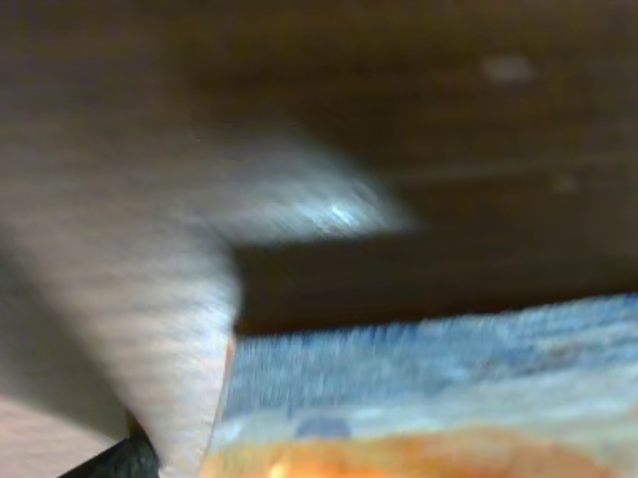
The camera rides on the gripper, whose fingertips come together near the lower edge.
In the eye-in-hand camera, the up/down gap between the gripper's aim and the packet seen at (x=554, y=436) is 2.6 cm up.
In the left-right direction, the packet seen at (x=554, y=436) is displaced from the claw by 2.0 cm to the right.
